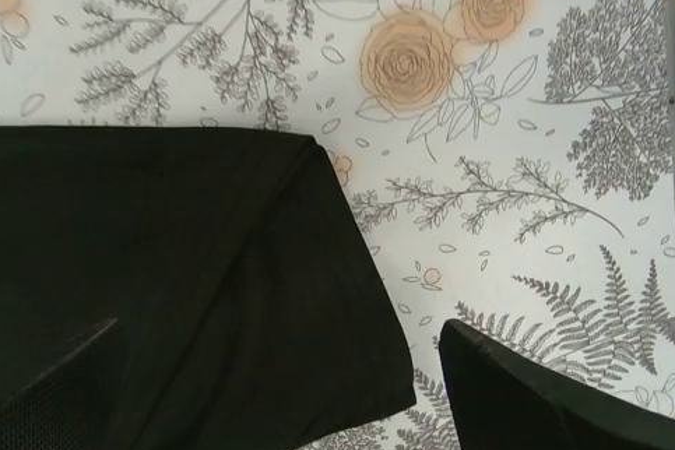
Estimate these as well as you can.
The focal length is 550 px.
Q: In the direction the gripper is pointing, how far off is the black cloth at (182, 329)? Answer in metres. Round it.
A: Approx. 0.05 m
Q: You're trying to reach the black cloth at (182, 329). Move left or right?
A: Left
